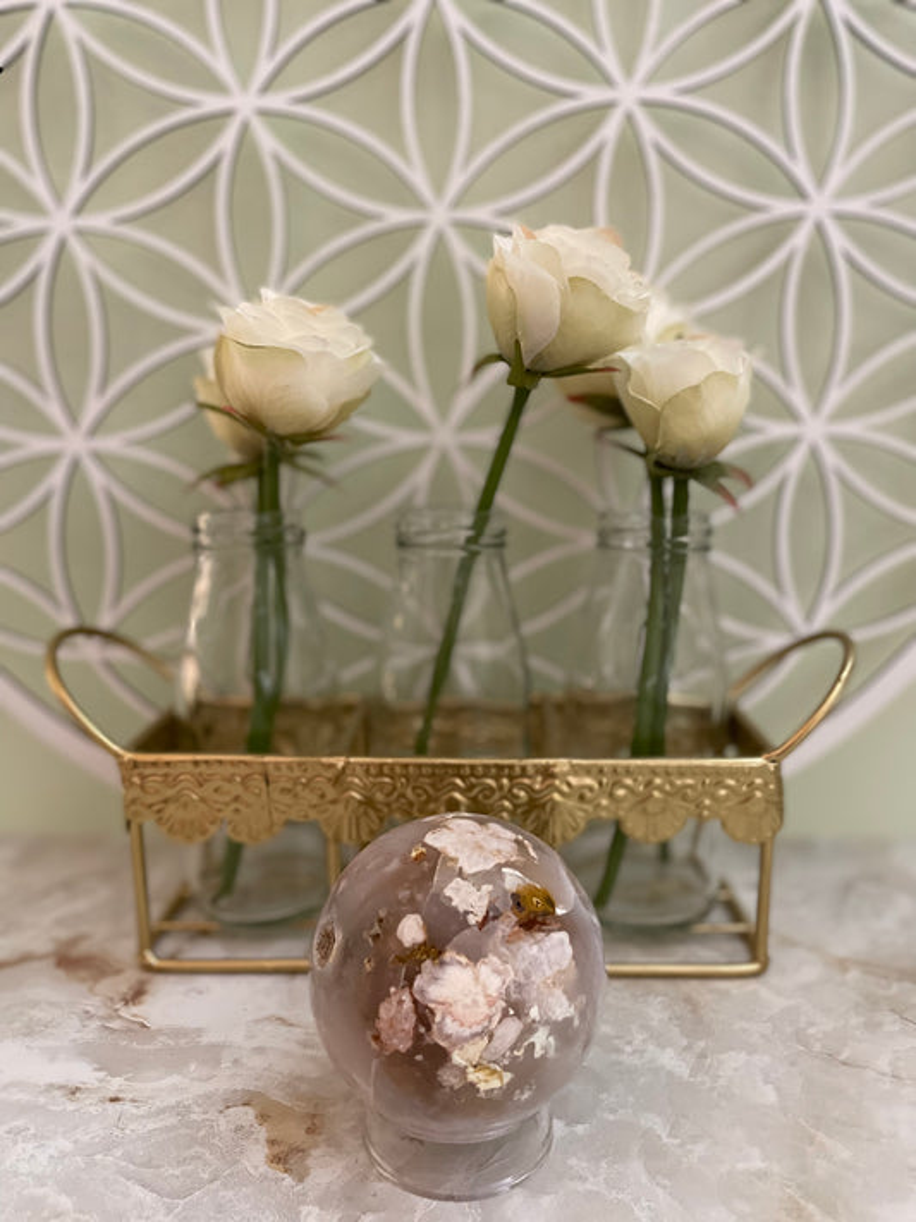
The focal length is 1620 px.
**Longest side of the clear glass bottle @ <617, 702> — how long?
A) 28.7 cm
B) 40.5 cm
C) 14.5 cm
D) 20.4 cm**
C)

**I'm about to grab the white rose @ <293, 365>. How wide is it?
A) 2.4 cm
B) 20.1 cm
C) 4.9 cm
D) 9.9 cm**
C)

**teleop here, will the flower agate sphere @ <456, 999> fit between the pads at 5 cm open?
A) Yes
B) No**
B)

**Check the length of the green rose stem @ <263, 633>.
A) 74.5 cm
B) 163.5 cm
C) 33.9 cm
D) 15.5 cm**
D)

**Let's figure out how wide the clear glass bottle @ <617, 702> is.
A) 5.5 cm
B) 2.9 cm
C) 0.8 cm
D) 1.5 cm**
A)

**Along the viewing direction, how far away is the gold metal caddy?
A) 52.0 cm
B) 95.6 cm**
A)

